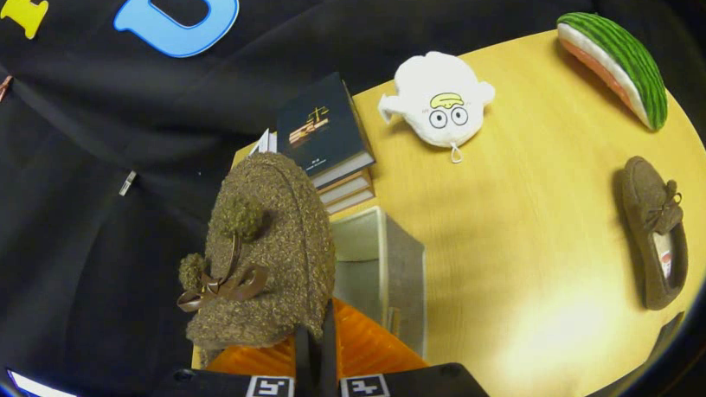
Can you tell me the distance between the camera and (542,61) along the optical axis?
44.7 centimetres

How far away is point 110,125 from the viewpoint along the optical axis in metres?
0.704

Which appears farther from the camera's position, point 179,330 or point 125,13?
point 179,330

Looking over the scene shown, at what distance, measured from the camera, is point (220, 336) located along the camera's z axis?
9.5cm

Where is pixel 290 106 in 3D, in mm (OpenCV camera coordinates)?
(-138, -237, 597)

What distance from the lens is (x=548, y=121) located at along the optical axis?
396 mm

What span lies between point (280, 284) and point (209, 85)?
805mm

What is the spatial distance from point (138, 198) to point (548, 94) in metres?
1.326

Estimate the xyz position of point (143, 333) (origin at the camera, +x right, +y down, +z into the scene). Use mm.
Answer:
(-725, 577, 696)

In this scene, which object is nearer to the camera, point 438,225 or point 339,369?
point 339,369

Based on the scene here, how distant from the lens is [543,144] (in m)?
0.388

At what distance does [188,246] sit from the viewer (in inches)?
40.04

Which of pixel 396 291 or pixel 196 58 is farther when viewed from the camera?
pixel 196 58

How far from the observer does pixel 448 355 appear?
0.317 m

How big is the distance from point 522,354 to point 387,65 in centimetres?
78.5

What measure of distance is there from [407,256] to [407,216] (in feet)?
0.509

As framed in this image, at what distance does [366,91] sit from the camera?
0.714 m

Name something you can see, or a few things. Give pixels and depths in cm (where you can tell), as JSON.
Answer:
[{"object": "white plush toy", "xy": [440, 99], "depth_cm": 41.0}, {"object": "brown fuzzy shoe", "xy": [264, 253]}, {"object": "storage box", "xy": [385, 271], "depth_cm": 24.7}, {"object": "worktop", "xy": [519, 245], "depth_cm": 34.6}, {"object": "watermelon-slice cushion", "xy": [616, 68]}]
